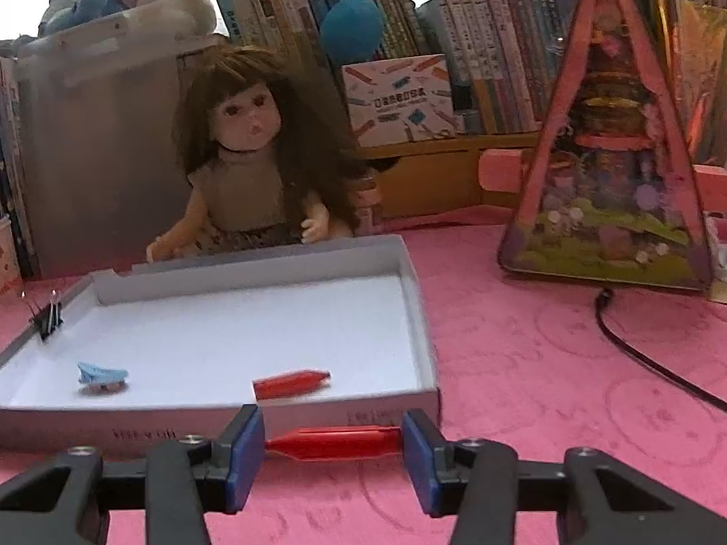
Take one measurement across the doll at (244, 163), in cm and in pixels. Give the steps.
Physical span: about 17.8 cm
Edges: (177, 148), (349, 187)
Span in pixels = sqrt((349 - 177)^2 + (187 - 148)^2) = 176 px
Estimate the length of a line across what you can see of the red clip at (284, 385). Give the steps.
Physical span: about 4.6 cm
Edges: (254, 392), (330, 377)
Span in pixels = sqrt((330 - 254)^2 + (392 - 377)^2) = 77 px
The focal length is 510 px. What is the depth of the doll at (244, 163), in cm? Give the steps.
Distance = focal length * physical span / span in pixels = 510 * 17.8 / 176 = 51.6 cm
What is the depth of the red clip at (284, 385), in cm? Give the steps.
Distance = focal length * physical span / span in pixels = 510 * 4.6 / 77 = 30.5 cm
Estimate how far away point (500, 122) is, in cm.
54.1
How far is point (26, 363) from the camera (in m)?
0.342
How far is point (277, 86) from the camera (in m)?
0.454
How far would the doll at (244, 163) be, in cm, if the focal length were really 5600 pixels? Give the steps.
Distance = focal length * physical span / span in pixels = 5600 * 17.8 / 176 = 566.4 cm
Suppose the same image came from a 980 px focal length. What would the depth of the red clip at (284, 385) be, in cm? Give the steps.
Distance = focal length * physical span / span in pixels = 980 * 4.6 / 77 = 58.5 cm
